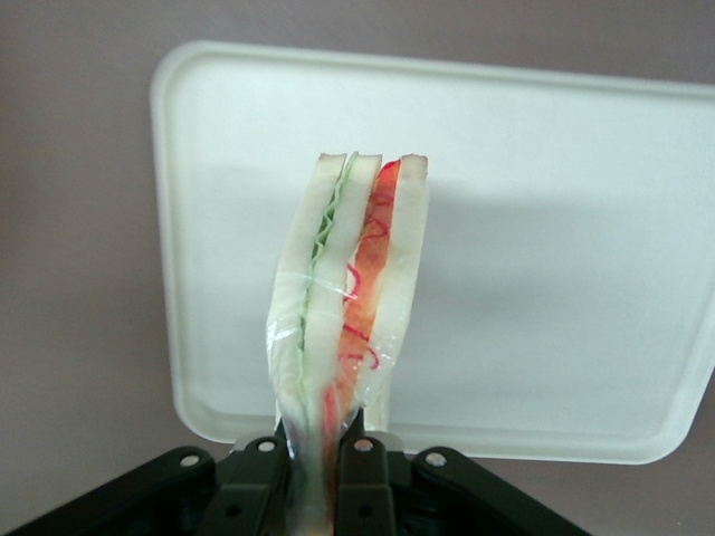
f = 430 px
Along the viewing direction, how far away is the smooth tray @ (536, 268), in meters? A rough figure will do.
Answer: Roughly 0.29 meters from the viewpoint.
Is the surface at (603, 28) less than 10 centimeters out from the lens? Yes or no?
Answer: no
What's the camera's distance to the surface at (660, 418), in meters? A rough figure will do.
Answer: It's roughly 0.33 meters from the lens.
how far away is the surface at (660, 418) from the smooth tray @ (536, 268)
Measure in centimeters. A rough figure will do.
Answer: Approximately 16 centimeters.
